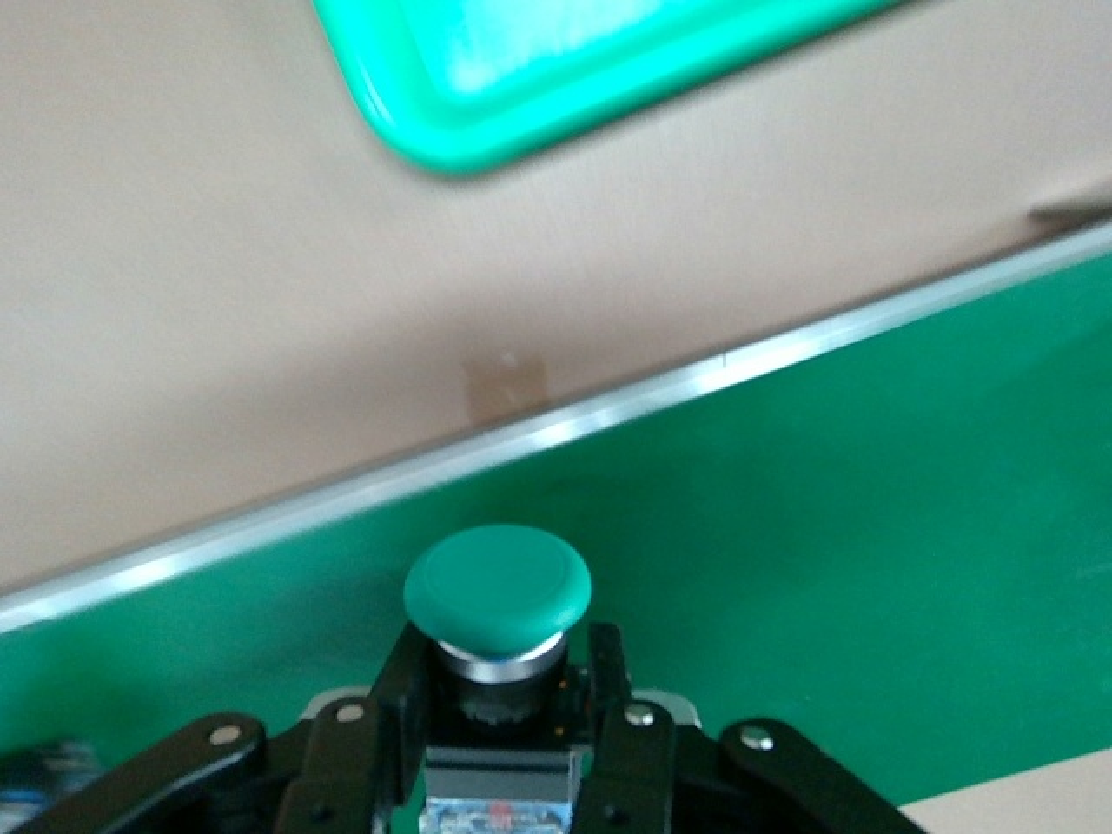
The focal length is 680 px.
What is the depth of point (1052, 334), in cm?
16.7
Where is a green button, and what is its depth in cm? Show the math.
Pixel: (492, 591)
Endpoints: (419, 628), (574, 550)
Apparent size = √((574 − 419)² + (628 − 550)²) = 174 px
Physical size ≈ 3.7 cm
Distance = focal length × physical size / apparent size = 680 × 3.7 / 174 = 14.5 cm
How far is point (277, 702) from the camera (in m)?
0.192
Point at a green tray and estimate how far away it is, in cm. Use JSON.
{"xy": [469, 86], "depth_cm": 21.0}
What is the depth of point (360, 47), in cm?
18.9
